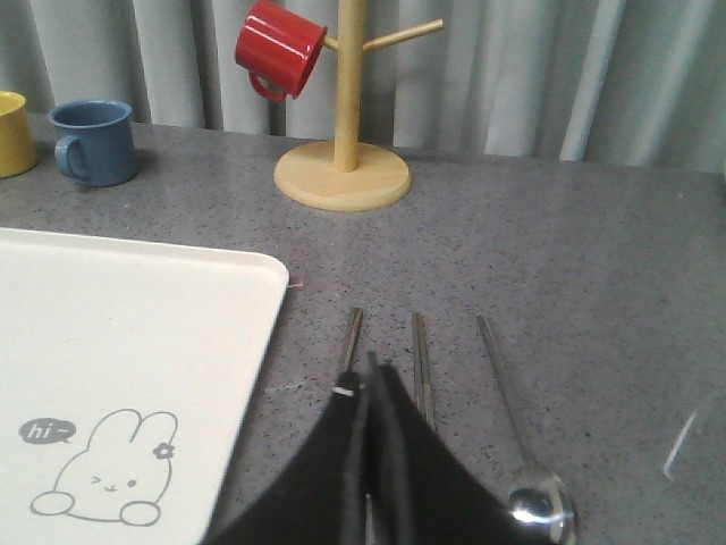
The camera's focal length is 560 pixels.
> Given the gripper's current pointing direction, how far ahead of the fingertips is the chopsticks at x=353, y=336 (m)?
around 0.261 m
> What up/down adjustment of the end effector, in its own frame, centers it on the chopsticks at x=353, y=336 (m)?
down 0.123 m
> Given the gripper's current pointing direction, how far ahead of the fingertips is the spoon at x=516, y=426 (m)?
around 0.194 m
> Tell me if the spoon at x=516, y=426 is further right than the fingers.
yes
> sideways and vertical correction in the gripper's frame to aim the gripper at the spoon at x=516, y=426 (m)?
right 0.094 m; down 0.149 m
